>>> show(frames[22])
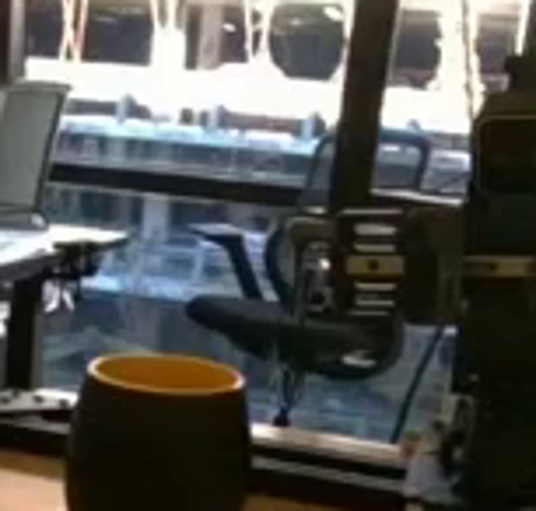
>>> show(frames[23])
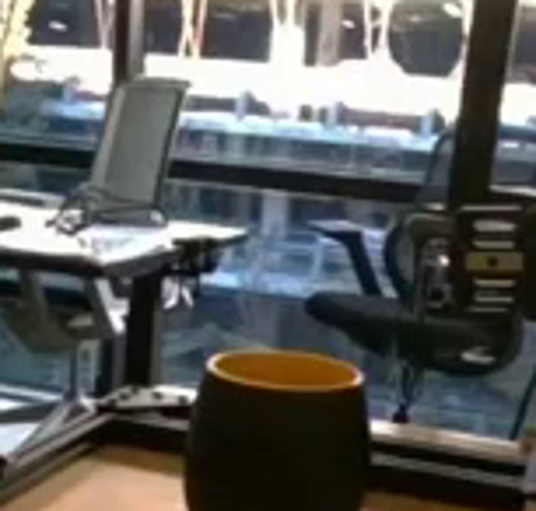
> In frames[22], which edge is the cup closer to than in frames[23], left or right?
left
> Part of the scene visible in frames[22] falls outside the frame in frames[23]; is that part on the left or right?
right
